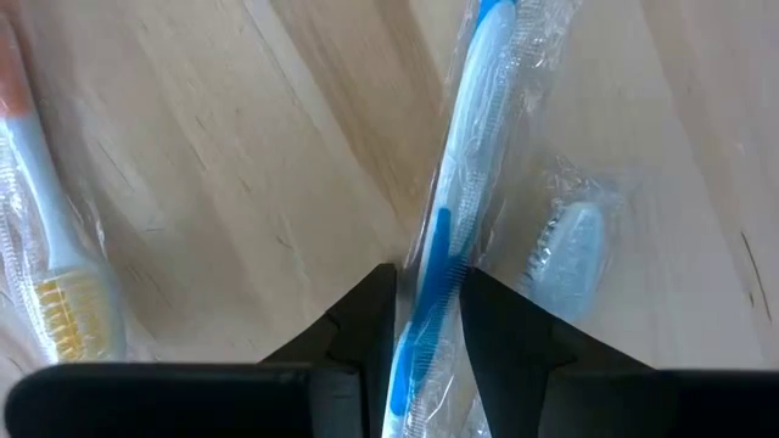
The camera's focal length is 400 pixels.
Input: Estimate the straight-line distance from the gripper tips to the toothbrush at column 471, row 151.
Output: Around 0.040 meters to the toothbrush at column 471, row 151.
